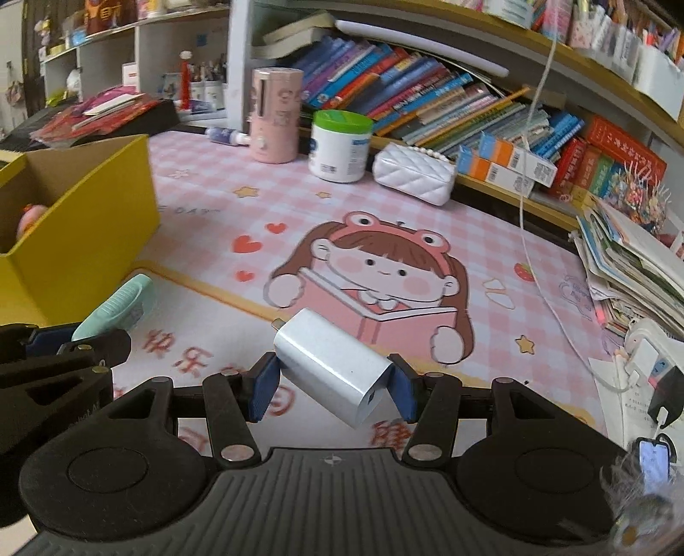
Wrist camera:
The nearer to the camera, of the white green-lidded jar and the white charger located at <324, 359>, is the white charger.
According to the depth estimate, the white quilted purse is 0.444 m from the camera.
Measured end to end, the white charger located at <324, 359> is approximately 0.051 m.
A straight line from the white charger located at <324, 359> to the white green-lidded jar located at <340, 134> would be 0.398 m long.
